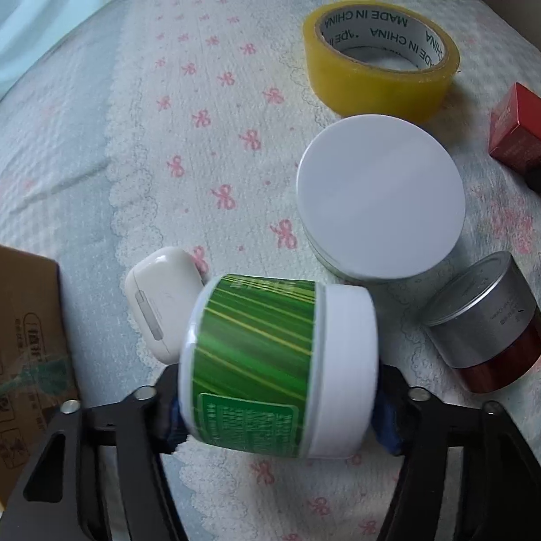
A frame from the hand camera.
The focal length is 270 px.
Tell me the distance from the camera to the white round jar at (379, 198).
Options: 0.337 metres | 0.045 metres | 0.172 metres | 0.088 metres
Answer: 0.088 metres
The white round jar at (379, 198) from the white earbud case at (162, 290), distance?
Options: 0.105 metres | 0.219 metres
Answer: 0.105 metres
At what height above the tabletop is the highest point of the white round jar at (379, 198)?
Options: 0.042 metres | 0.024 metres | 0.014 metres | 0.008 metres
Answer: 0.042 metres
